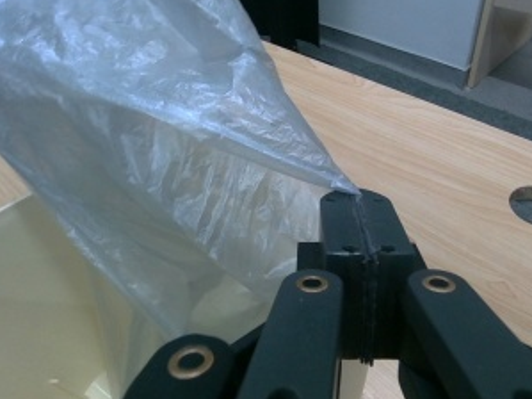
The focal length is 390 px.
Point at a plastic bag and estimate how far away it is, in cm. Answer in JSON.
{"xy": [145, 132], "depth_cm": 13.1}
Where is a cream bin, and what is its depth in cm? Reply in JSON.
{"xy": [20, 285], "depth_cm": 19.2}
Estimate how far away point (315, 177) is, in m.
0.128
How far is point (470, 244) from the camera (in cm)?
31.6
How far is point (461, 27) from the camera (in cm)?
141.5
